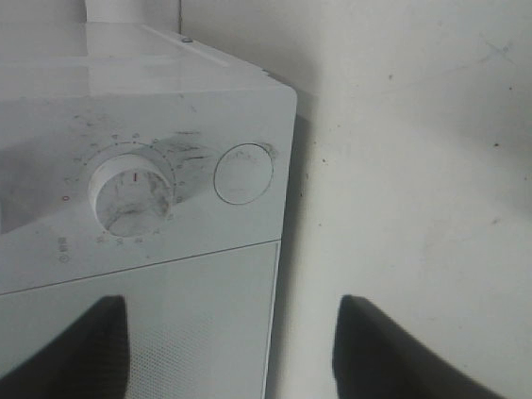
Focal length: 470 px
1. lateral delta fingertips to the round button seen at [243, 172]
10 millimetres to the right
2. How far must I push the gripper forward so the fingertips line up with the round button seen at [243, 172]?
143 millimetres
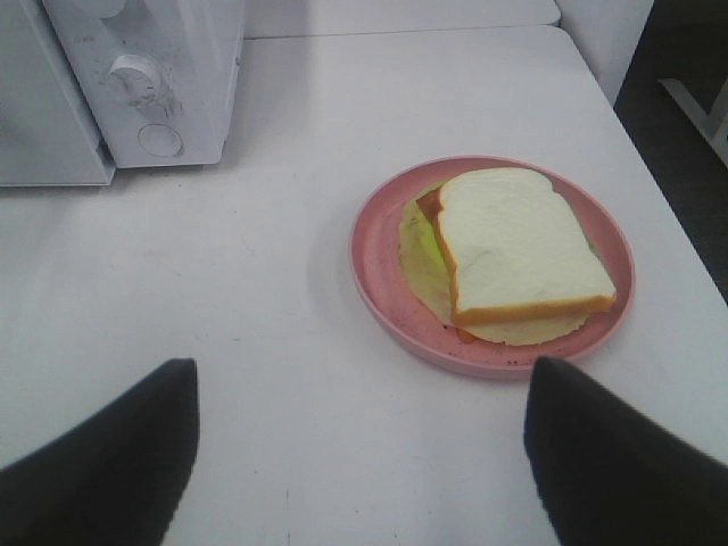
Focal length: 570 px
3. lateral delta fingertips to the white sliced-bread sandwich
116 millimetres to the right
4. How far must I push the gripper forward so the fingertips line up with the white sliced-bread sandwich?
266 millimetres
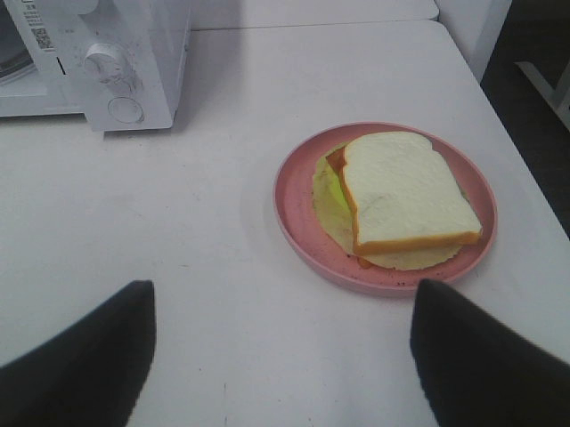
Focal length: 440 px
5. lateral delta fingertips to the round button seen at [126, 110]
167 millimetres to the left
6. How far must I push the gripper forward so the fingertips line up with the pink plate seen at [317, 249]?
275 millimetres
